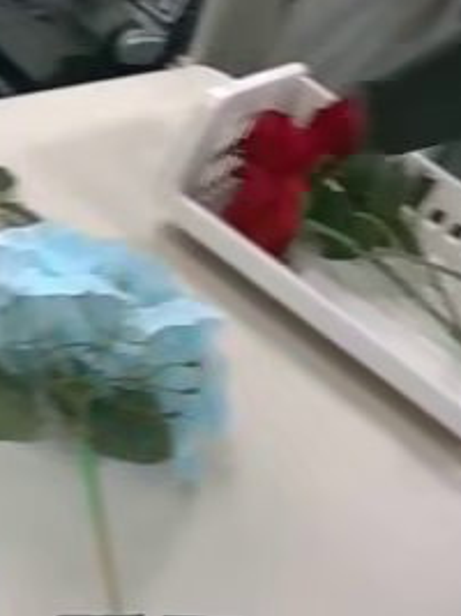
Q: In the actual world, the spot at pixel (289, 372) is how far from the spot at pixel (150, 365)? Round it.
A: Roughly 21 centimetres in a straight line.
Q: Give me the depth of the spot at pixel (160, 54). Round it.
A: Around 257 centimetres.
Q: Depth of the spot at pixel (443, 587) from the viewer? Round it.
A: The depth is 58 centimetres.
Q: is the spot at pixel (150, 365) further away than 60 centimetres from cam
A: No
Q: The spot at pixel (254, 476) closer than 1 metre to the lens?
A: Yes
